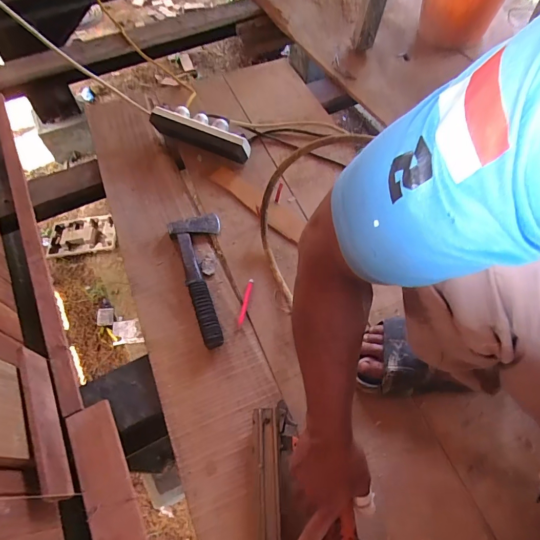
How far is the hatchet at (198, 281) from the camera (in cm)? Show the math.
Opposite edges: (181, 219), (222, 345)
Physical size across the view ≈ 24.7 cm
Size in the image = √((222 - 181)² + (345 - 219)²) = 133 px
Focal length ≈ 370 px
Depth = focal length · physical size / size in the image = 370 · 24.7 / 133 = 68.7 cm
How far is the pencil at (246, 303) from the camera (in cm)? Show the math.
Opposite edges: (251, 278), (239, 327)
Physical size across the view ≈ 9.2 cm
Size in the image = √((251 - 239)² + (327 - 278)²) = 50 px
Depth = focal length · physical size / size in the image = 370 · 9.2 / 50 = 68.1 cm
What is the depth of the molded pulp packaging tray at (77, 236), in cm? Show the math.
Opposite edges: (49, 240), (116, 231)
Physical size across the view ≈ 31.8 cm
Size in the image = √((116 - 49)² + (240 - 231)²) = 68 px
Depth = focal length · physical size / size in the image = 370 · 31.8 / 68 = 173.0 cm
